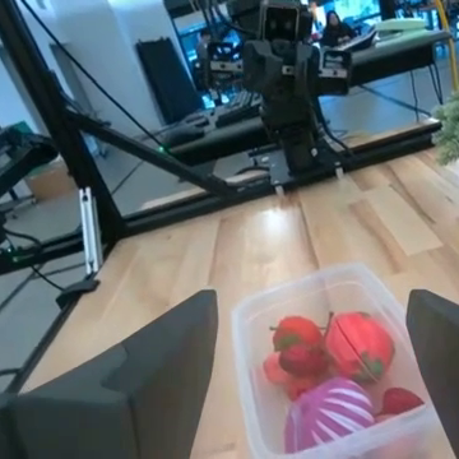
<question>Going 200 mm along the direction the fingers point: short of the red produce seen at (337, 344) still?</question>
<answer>no</answer>
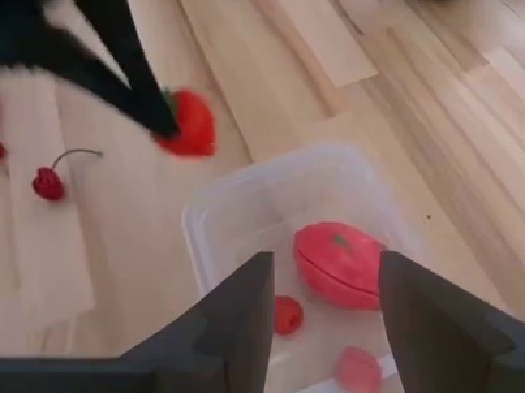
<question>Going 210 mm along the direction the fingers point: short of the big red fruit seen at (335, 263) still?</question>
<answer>no</answer>
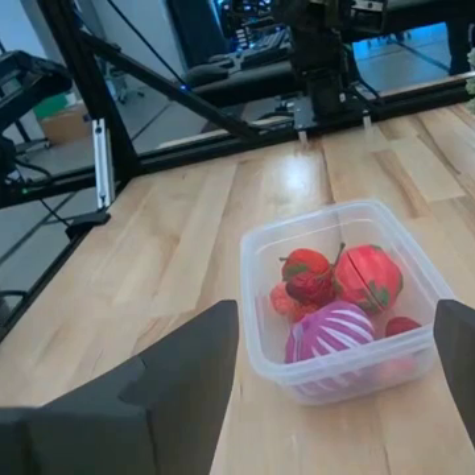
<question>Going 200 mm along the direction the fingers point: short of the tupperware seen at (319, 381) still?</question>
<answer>no</answer>
